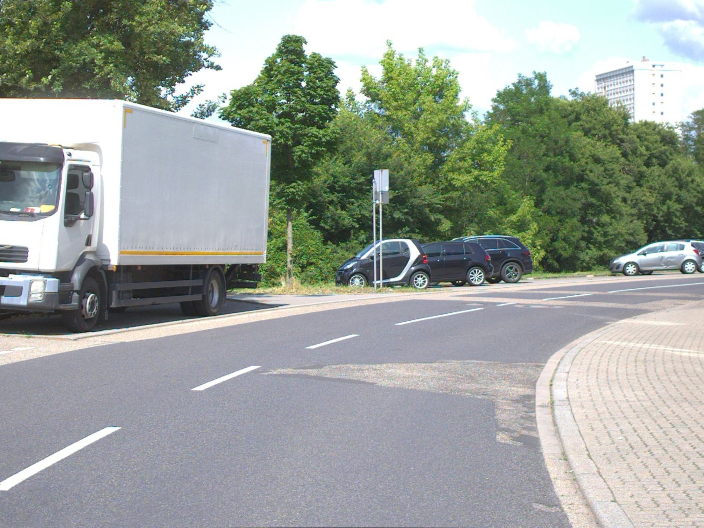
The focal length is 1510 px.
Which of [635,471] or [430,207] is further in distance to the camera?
[430,207]

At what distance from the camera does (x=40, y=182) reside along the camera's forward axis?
2322 cm

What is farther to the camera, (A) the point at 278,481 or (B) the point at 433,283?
(B) the point at 433,283

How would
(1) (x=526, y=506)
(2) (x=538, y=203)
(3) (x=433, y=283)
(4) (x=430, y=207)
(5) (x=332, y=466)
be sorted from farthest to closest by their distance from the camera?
(2) (x=538, y=203) → (4) (x=430, y=207) → (3) (x=433, y=283) → (5) (x=332, y=466) → (1) (x=526, y=506)

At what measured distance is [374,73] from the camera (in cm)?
6755

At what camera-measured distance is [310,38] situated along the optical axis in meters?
40.8

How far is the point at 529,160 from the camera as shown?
7880 cm

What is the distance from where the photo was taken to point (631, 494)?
9.58 meters

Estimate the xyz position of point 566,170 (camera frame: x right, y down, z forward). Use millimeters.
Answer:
(11346, -4915, 79854)

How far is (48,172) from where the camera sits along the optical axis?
22.0m

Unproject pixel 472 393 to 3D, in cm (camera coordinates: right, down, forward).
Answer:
(125, 133, 1567)

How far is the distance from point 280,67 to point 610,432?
2890 centimetres

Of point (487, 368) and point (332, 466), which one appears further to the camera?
point (487, 368)

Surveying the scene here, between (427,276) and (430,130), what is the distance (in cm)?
2105

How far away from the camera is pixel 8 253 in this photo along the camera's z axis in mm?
21817

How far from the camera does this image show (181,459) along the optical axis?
10447mm

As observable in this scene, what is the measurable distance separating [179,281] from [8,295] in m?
5.60

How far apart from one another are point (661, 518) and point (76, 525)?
11.0ft

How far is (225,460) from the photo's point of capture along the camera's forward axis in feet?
34.5

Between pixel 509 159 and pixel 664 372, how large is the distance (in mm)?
48871

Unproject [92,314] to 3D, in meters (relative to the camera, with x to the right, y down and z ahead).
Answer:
(-3.88, 0.74, 22.46)

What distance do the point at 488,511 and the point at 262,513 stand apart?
136 centimetres

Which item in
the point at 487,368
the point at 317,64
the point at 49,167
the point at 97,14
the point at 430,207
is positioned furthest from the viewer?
the point at 430,207
